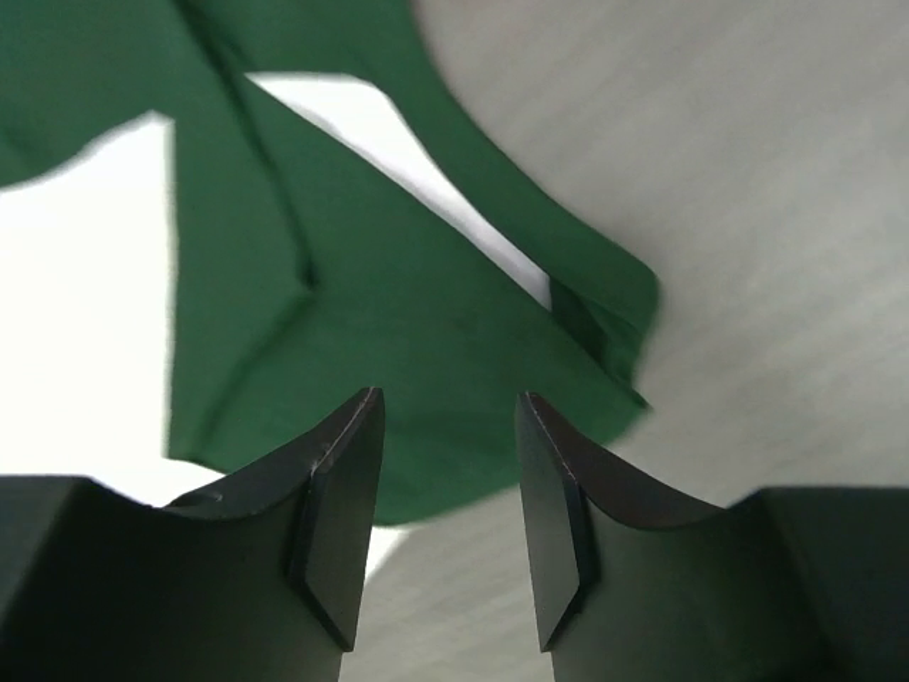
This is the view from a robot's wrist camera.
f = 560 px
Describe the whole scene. A dark green piece of fabric with creases and folds lies on a grey, faintly streaked surface. Bright white areas show beside it and through a narrow gap in it. Two dark gripper fingers reach in from the bottom corners.
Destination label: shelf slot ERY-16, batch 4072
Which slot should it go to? Shelf slot ERY-16
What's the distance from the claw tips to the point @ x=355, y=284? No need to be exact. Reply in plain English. The distance from the fingertips to the point @ x=355, y=284 is 133 millimetres.
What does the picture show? A folded or crumpled dark green cloth lies over something white on a grey surface, seen between two dark gripper fingers.
